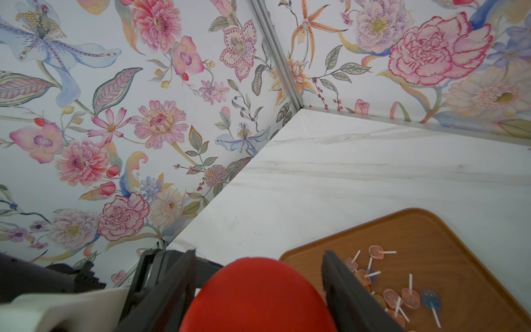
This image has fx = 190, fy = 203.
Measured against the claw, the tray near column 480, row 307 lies right.
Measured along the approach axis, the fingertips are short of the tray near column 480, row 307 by 0.07 m.
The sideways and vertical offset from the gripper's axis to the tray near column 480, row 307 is 0.28 m to the right and 0.18 m down.
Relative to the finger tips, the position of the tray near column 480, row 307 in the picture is lower.
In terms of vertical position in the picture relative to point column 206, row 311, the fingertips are further up.
